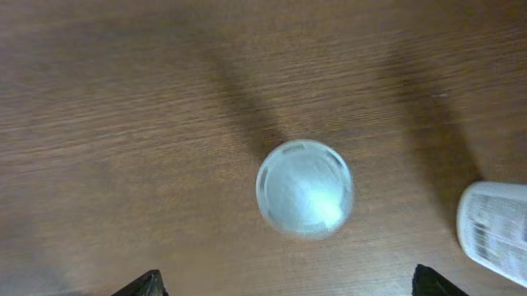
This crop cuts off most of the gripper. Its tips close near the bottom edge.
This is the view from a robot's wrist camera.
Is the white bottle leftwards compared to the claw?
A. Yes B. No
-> B. No
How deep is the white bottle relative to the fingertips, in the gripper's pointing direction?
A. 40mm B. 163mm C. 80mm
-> C. 80mm
